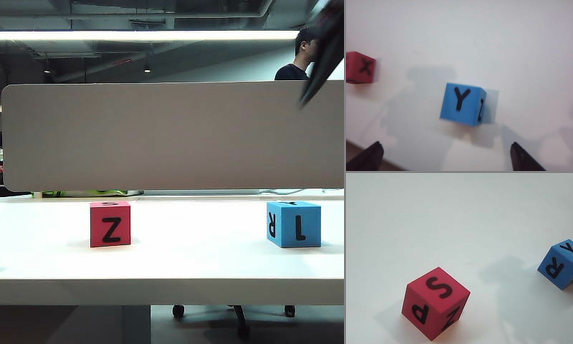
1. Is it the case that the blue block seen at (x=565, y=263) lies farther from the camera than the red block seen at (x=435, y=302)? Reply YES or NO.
YES
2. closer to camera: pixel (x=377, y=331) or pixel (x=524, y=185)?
Pretty sure it's pixel (x=377, y=331).
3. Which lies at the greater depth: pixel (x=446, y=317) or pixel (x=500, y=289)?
That's pixel (x=500, y=289).
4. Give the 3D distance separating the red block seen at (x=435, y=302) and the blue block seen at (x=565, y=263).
It's about 0.233 m.
